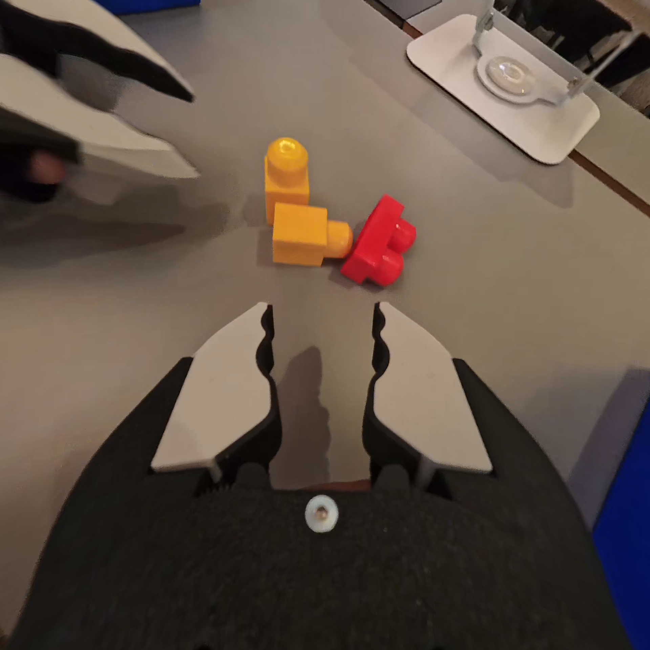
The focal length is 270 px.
The depth at the red two-stud block at x=380, y=243 is 19.7 cm.
In terms of distance to the camera, between the yellow one-stud block at x=286, y=177 and the spot at x=97, y=642 the larger belongs to the yellow one-stud block at x=286, y=177.
Depth-wise, the spot at x=305, y=62 exceeds the spot at x=92, y=251 by 9.9 cm.
Of the spot at x=607, y=19 and the spot at x=643, y=159, the lower depth value goes to the spot at x=643, y=159.
The vector from the spot at x=607, y=19 to the spot at x=600, y=465 has a length of 168.4 cm.
